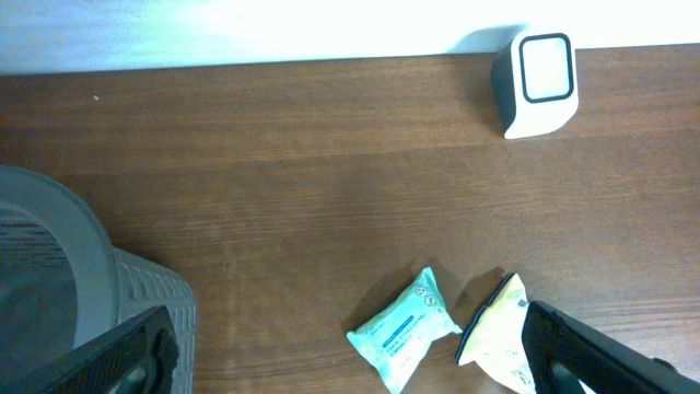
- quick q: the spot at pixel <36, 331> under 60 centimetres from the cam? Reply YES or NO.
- YES
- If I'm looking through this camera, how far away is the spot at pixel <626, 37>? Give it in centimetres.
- The depth is 53 centimetres.
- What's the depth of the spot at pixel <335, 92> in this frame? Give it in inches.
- 20 inches or so.
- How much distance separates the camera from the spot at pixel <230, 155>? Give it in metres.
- Roughly 0.48 metres from the viewpoint.
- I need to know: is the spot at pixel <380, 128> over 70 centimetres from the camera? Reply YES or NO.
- NO
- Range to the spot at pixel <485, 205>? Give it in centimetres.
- That's 49 centimetres.
